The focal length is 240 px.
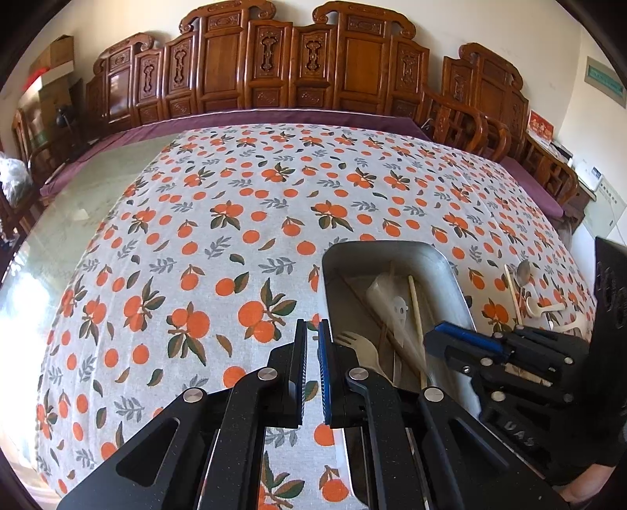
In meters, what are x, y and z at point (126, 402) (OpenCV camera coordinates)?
(-0.172, 0.125, 0.145)

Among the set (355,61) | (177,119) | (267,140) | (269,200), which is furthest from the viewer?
(177,119)

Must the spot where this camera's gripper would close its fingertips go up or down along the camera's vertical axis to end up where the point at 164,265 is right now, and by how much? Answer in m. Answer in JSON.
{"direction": "up", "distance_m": 0.036}

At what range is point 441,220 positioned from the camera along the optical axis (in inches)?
12.96

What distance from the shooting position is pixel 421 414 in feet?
0.201

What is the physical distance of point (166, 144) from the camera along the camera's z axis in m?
0.461

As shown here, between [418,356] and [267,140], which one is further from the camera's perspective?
[267,140]

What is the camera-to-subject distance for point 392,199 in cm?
34.6

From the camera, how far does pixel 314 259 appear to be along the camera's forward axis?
263mm

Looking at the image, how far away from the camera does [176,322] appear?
204 mm

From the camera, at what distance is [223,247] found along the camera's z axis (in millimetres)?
265

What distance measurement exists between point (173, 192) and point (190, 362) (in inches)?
11.02

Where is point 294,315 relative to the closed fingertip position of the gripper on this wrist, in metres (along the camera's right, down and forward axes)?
(-0.017, 0.010, 0.090)

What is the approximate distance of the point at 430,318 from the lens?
22.3 cm

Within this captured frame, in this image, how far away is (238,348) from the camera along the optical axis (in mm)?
196

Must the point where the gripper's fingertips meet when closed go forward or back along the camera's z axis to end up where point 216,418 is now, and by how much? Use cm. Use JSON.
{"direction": "back", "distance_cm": 6.6}

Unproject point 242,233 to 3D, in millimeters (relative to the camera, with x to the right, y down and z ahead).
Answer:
(-85, -41, 282)

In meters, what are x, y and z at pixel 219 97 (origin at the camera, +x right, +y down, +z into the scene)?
(-0.480, -0.864, 0.939)

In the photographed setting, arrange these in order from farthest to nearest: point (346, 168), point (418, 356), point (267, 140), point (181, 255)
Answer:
point (267, 140), point (346, 168), point (181, 255), point (418, 356)

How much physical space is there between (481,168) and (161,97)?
4.940 ft

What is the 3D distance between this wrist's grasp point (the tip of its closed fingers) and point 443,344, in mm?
87

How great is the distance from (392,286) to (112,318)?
1.014 feet

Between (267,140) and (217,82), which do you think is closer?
(267,140)

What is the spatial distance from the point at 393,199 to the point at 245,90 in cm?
106.9

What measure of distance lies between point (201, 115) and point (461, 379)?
131.6 centimetres

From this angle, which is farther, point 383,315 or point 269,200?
point 269,200

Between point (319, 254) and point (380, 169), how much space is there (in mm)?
243
